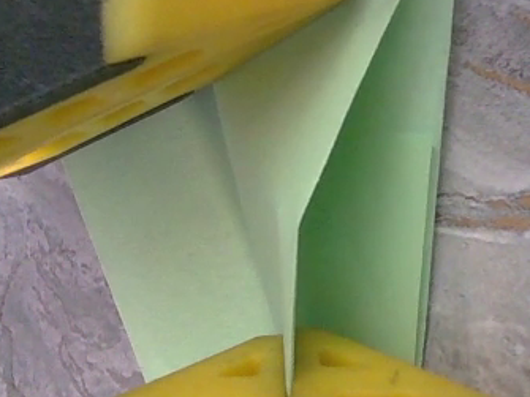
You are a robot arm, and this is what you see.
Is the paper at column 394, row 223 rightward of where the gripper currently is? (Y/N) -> Y.
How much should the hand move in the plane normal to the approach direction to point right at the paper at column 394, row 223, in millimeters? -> 15 mm right; 21 mm up.
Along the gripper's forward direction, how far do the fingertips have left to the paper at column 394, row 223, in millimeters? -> 5 mm.
